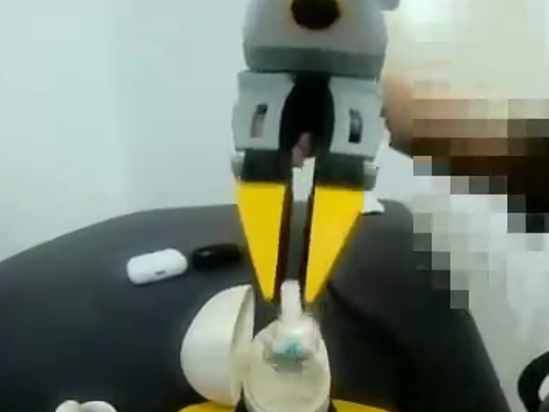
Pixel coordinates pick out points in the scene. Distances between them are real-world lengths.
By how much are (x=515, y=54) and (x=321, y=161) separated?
2.337 feet

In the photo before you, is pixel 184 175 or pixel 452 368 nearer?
pixel 452 368

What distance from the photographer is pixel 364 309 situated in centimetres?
20.0

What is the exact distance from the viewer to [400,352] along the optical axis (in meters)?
0.147

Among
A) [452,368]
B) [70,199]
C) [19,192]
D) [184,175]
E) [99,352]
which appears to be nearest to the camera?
[452,368]

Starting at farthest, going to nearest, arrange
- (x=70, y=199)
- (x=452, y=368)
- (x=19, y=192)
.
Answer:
(x=70, y=199) > (x=19, y=192) > (x=452, y=368)

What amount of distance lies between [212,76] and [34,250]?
20.72 inches

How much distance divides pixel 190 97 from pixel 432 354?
72.6 centimetres

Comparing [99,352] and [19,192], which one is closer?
[99,352]

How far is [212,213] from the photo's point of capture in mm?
643

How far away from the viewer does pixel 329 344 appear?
0.534ft

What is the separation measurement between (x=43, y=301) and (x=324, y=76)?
0.309 metres

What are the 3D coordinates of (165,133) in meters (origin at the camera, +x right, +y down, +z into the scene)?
(-0.263, -0.181, 0.752)

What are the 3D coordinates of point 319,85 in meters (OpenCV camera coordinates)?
(0.024, -0.067, 0.172)

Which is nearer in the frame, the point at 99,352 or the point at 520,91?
the point at 99,352

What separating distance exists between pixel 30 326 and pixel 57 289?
0.281ft

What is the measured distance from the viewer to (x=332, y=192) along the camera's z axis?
0.430 feet

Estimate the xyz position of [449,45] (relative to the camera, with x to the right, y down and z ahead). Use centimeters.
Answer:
(36.3, -35.8, 56.4)

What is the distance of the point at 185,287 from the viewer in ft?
0.867

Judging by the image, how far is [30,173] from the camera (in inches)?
20.36

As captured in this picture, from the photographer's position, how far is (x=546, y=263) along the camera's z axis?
54.3cm

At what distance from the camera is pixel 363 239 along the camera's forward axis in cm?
36.6

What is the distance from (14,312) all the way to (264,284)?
27.5 centimetres
